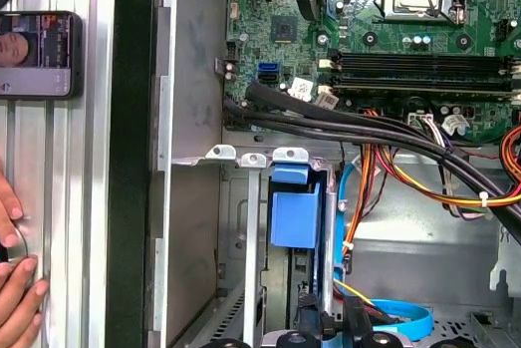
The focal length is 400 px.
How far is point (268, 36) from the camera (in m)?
0.328
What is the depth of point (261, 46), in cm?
32.9
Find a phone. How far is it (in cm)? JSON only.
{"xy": [33, 53], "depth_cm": 35.3}
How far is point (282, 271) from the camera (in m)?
0.194
